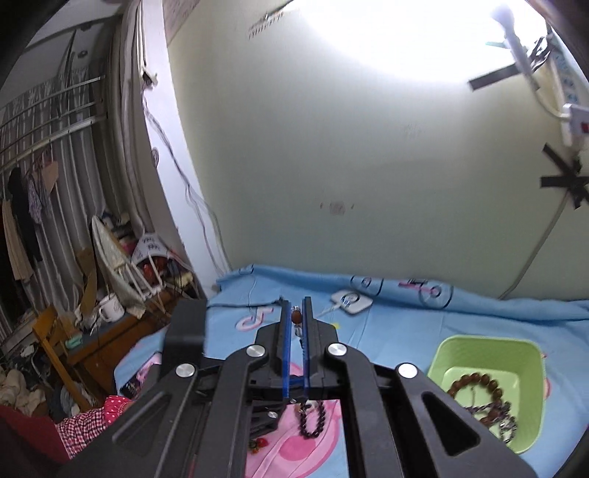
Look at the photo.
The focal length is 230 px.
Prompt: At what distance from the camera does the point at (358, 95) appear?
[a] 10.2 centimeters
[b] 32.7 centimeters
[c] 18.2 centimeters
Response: b

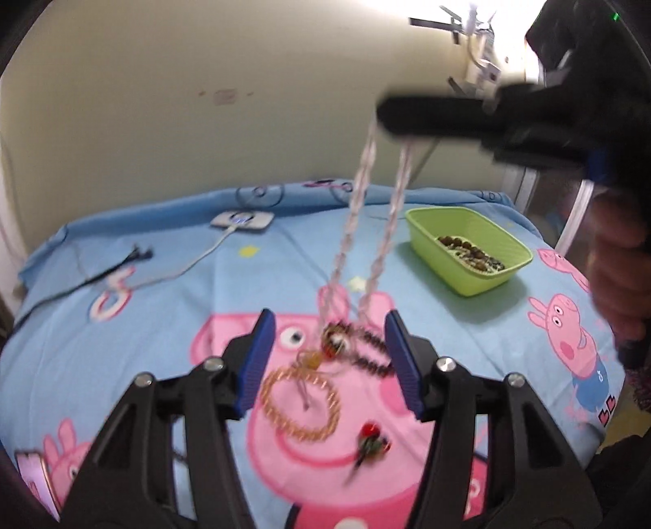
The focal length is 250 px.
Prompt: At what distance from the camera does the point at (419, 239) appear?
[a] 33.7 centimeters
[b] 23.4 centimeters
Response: a

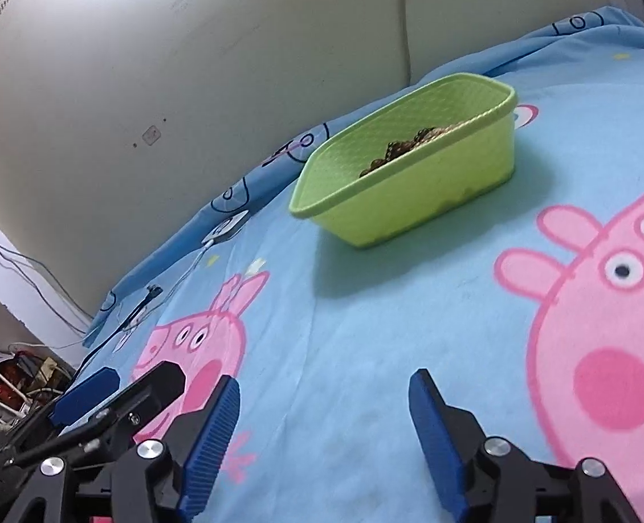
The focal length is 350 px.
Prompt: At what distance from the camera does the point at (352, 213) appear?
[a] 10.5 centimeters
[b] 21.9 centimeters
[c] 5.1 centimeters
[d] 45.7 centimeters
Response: b

